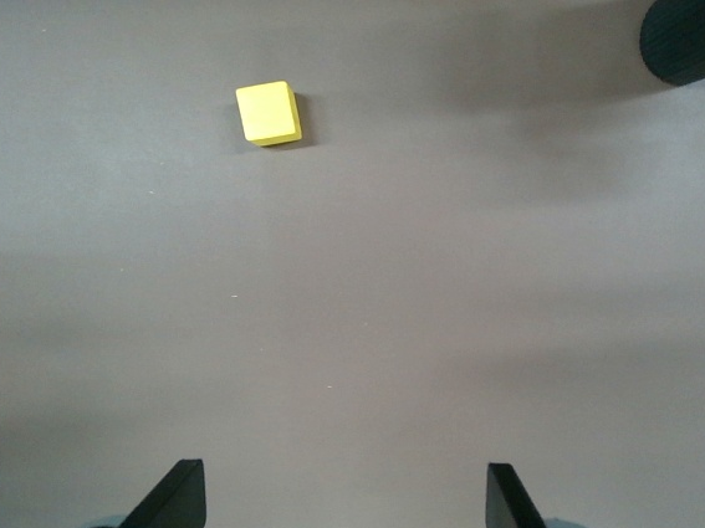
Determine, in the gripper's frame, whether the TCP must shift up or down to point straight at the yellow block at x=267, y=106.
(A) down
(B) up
(B) up
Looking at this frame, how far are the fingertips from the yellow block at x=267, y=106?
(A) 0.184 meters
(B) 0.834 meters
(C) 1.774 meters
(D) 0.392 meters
(D) 0.392 meters
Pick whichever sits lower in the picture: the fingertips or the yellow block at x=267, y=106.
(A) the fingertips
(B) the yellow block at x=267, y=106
(A) the fingertips
